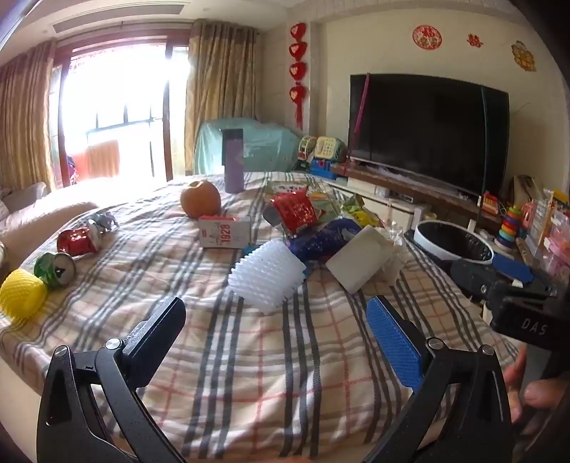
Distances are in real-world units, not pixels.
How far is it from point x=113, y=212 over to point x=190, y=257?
Looks like 35.3 centimeters.
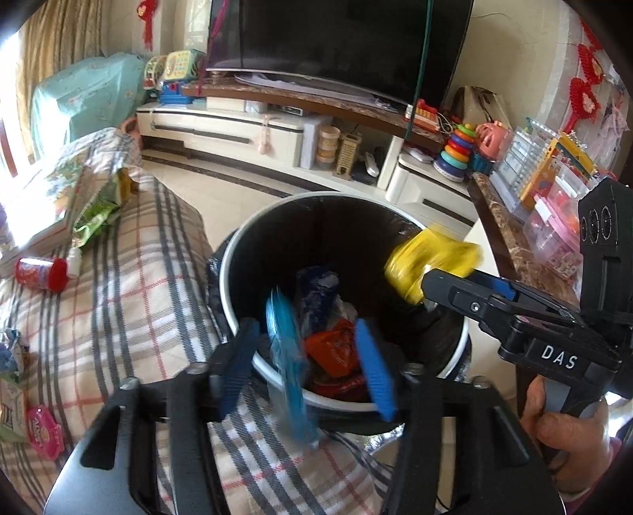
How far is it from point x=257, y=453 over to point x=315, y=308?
Looks like 17.7 centimeters.
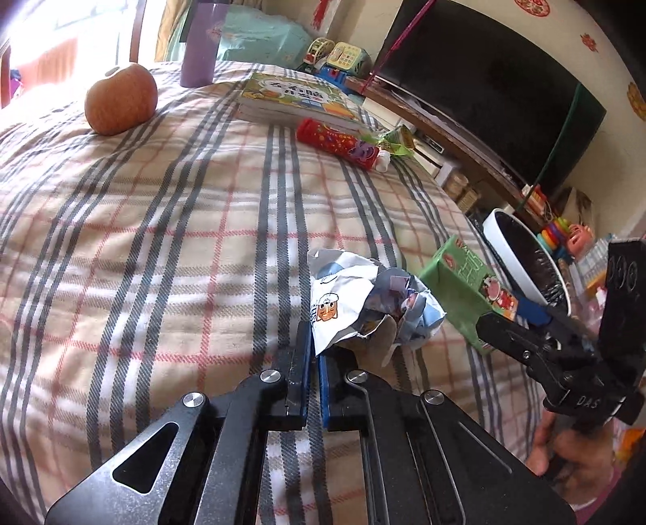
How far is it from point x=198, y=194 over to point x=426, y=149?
Looks like 121.6 centimeters.
